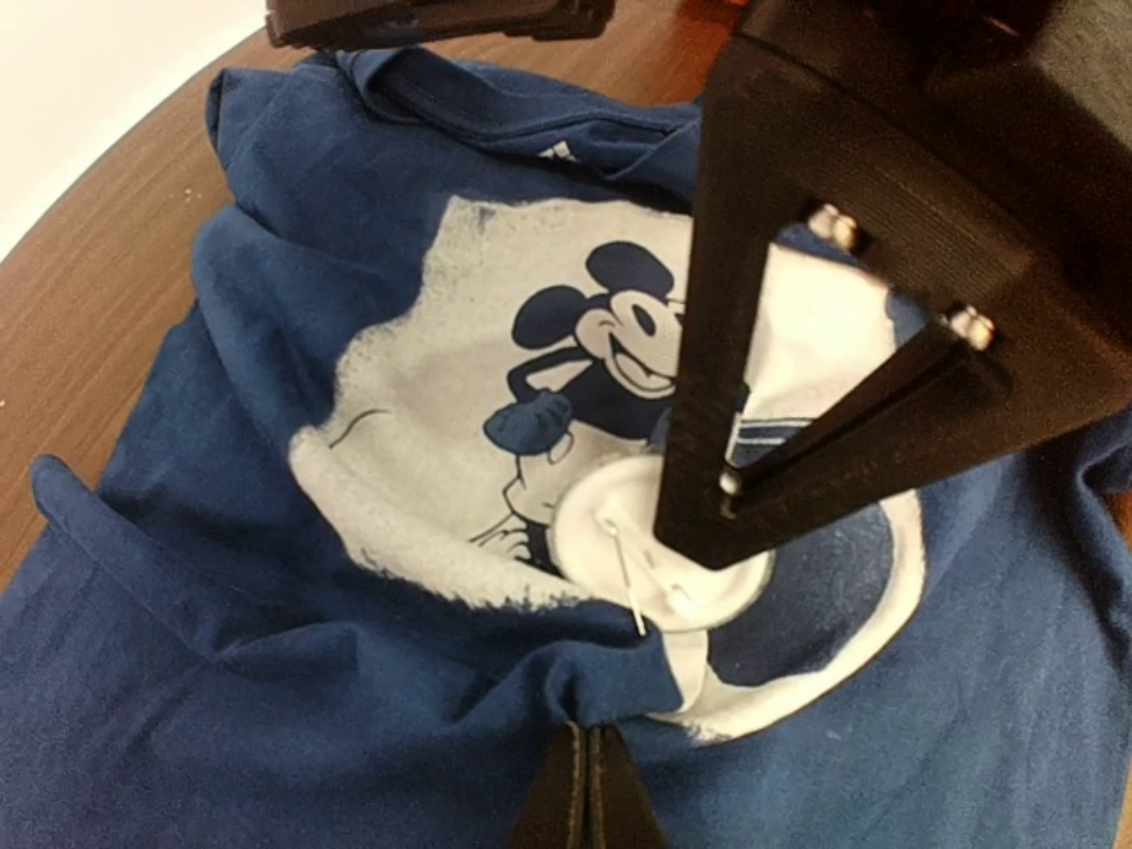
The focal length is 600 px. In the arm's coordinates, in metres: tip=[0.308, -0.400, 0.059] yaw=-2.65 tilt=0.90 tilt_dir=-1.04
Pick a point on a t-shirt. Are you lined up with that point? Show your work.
T-shirt: pixel (305, 628)
Spot straight below the gripper: (596, 744)
Error right in the picture ≈ -0.074 m
Error up in the picture ≈ 0.024 m
Picture right, in the arm's axes = (cos(yaw), sin(yaw)) = (cos(-2.65), sin(-2.65)) = (-0.882, -0.472)
Picture up, in the arm's axes = (-sin(yaw), cos(yaw)) = (0.472, -0.882)
Move = error right × picture right + error up × picture up = -0.074 × (-0.882, -0.472) + 0.024 × (0.472, -0.882) = (0.077, 0.014) m
Target = tip + move = (0.308, -0.400) + (0.077, 0.014) = (0.385, -0.386) m
Length of the move = √(0.077² + 0.014²) = 0.078 m
Lined up (within 0.02 m)? 0.078 ≥ 0.02, so no
